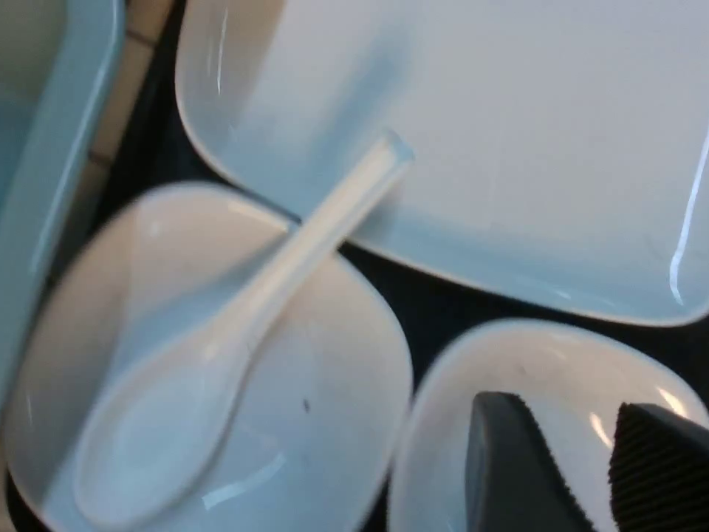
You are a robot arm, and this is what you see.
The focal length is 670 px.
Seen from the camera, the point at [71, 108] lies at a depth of 6.2in.
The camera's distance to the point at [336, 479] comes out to 9.5in.
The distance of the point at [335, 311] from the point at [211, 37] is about 4.1in.
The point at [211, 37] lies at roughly 9.0in from the camera.
